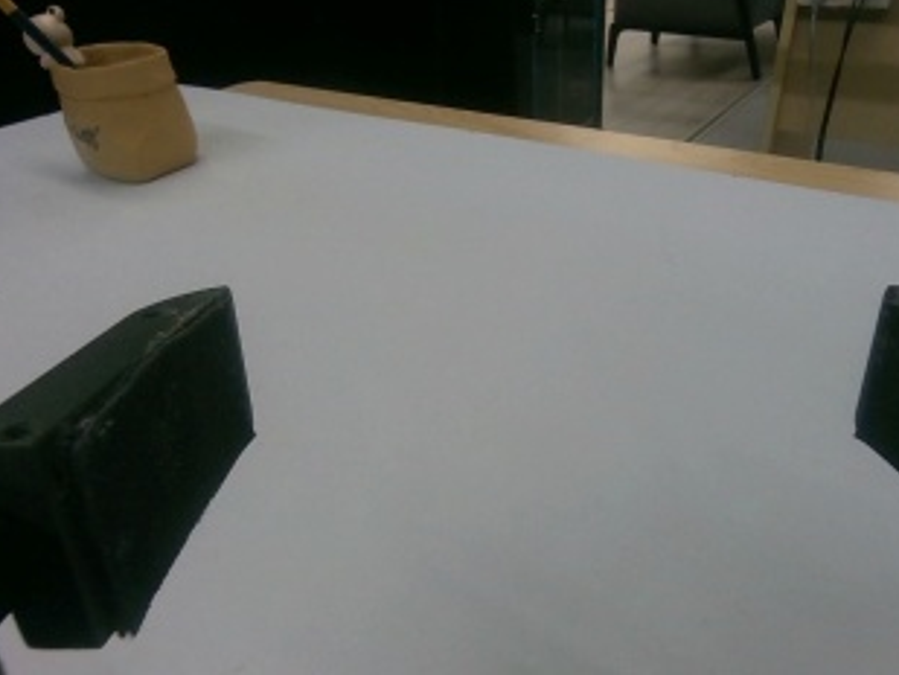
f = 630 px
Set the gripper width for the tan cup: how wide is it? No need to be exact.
0.07 m
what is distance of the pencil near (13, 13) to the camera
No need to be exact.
0.38 m
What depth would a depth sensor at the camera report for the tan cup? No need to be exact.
0.40 m
